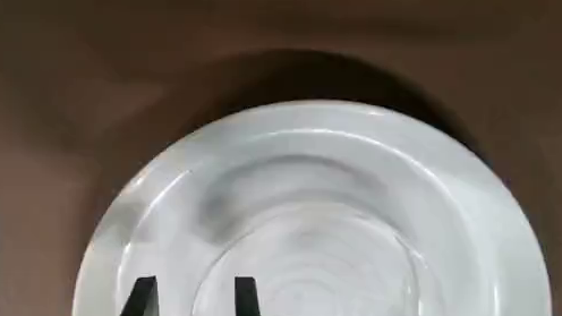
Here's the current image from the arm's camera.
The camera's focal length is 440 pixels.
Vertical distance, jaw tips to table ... 3 cm
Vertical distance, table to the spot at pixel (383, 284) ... 0 cm
